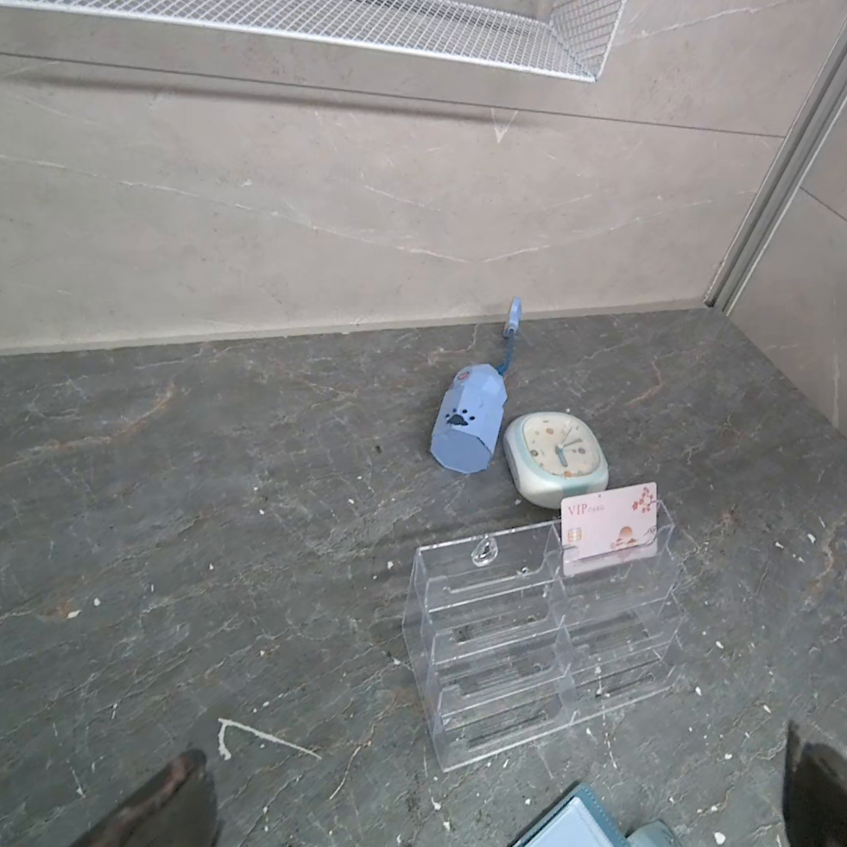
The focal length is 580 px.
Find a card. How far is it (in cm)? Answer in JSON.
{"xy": [608, 521], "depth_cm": 43.6}
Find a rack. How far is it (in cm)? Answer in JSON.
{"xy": [476, 43], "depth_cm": 46.0}
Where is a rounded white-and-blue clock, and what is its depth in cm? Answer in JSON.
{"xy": [556, 460], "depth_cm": 56.1}
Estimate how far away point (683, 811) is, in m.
0.41
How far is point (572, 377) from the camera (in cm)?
70.1
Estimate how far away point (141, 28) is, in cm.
44.0
